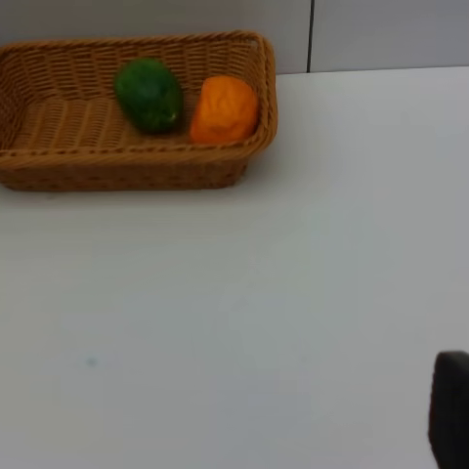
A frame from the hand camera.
Looking at this photo, what's the depth of the light orange-brown basket at column 21, row 117?
0.665 meters
What gripper opening do I need for the green oval fruit at column 149, row 95?
0.065 meters
I want to know how far the green oval fruit at column 149, row 95 is from the camera.
0.599 meters
Find the distance between the green oval fruit at column 149, row 95 and the light orange-brown basket at column 21, row 117.
0.160 meters
